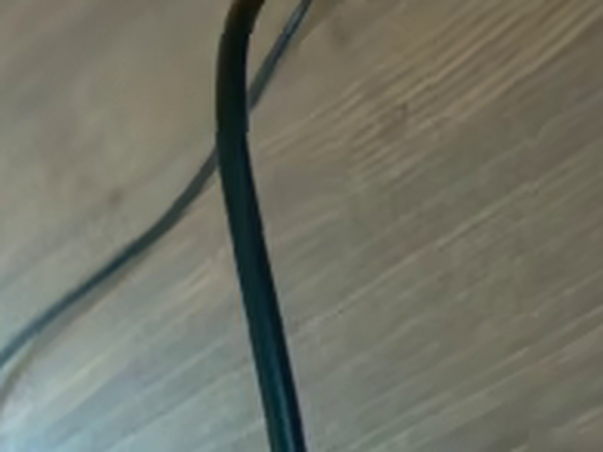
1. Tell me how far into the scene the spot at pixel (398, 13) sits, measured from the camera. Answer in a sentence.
The spot at pixel (398, 13) appears at a camera distance of 13.0 inches.
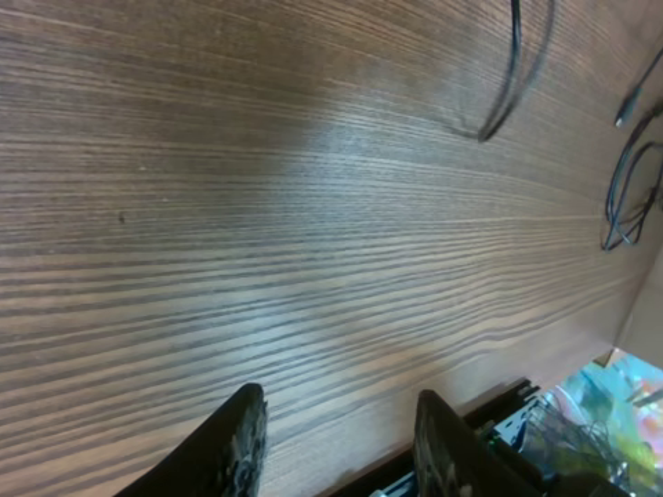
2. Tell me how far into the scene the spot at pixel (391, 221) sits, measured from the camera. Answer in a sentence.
The spot at pixel (391, 221) appears at a camera distance of 10.6 inches.
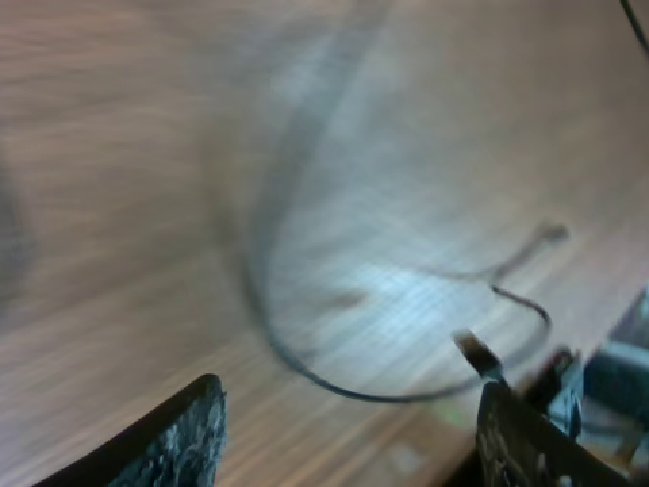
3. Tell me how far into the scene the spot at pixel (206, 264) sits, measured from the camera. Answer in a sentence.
The spot at pixel (206, 264) appears at a camera distance of 7.7 inches.
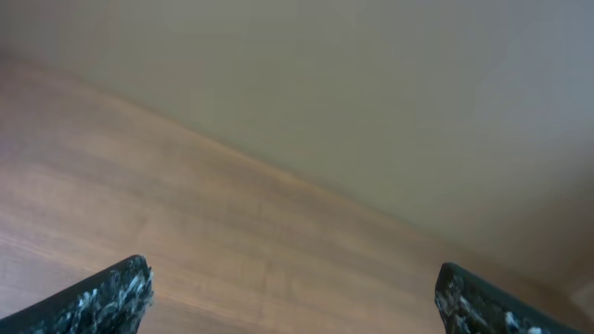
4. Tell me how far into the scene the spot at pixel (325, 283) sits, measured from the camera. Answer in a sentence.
The spot at pixel (325, 283) appears at a camera distance of 16.8 inches.
